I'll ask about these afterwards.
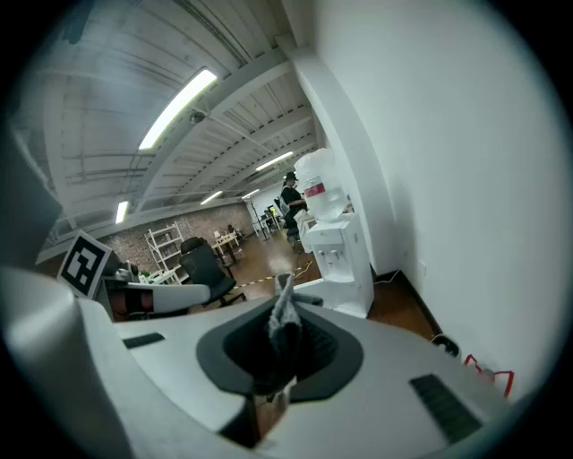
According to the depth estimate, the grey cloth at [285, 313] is 0.09 m from the camera.
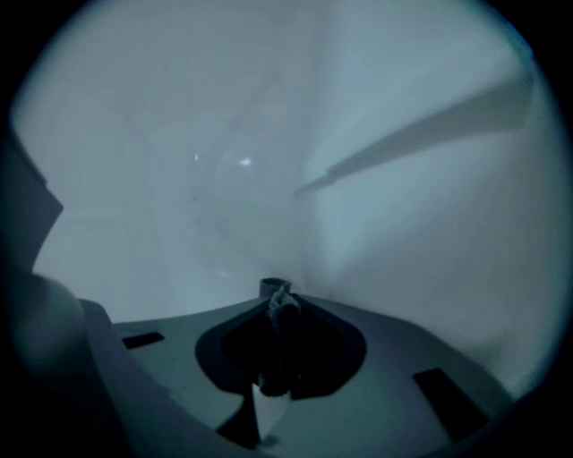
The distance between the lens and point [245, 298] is 0.14 m.
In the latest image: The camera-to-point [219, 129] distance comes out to 0.11 m.
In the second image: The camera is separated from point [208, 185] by 0.12 m.
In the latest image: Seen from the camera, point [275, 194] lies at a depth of 0.13 m.
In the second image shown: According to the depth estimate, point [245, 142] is 0.12 m from the camera.
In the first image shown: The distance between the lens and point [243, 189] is 4.78 m.
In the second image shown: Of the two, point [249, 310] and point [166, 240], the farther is point [166, 240].
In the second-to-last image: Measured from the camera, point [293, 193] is 2.27 m away.
